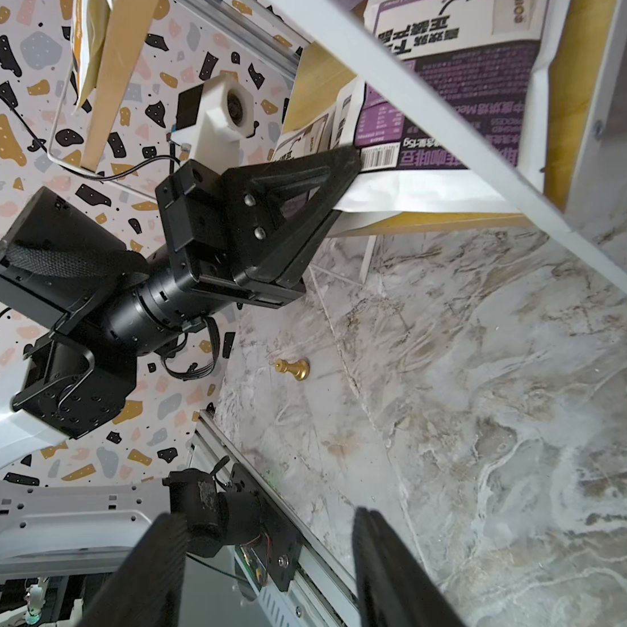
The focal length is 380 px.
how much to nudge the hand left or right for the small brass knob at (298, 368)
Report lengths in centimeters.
right 3.6
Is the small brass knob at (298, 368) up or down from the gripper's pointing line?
down
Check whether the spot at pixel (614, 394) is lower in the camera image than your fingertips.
no
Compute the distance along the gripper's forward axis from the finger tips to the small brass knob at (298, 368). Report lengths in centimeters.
38.7
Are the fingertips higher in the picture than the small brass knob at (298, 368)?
no
